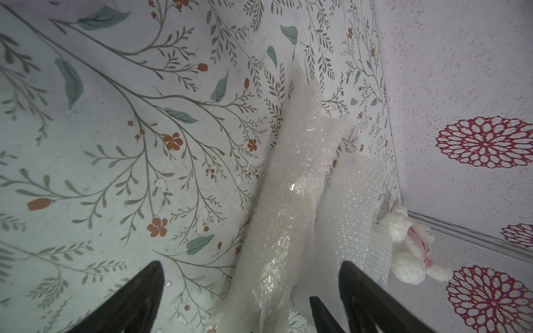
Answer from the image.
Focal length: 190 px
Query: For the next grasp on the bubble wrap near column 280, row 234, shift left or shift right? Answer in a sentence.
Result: To grasp the bubble wrap near column 280, row 234, the jaws have to slide right.
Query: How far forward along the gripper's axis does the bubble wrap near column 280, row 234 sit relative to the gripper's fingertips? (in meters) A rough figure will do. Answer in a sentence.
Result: The remaining forward travel before the fingers are even with the bubble wrap near column 280, row 234 is 0.08m.
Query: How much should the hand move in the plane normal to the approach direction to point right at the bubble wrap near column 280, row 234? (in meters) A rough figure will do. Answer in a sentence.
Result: The sideways and vertical offset from the gripper's axis to the bubble wrap near column 280, row 234 is 0.03m right and 0.06m down.
